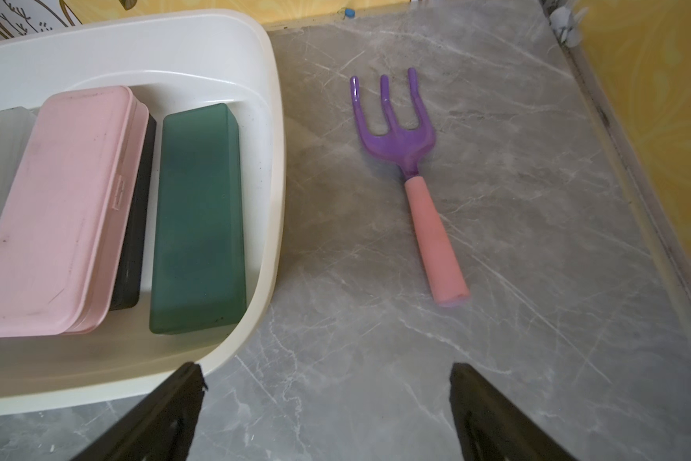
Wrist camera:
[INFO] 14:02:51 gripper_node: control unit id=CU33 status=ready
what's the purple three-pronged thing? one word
Fork
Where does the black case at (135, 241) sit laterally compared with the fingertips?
Left: 171 mm.
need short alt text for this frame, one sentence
A small toy-like garden tool lies on a grey surface beside a white bin of cases.
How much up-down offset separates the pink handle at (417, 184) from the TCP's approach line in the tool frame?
Up: 13 mm.
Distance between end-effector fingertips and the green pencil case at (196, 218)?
183 mm.
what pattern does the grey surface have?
Marble-like pale veins
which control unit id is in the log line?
CU33
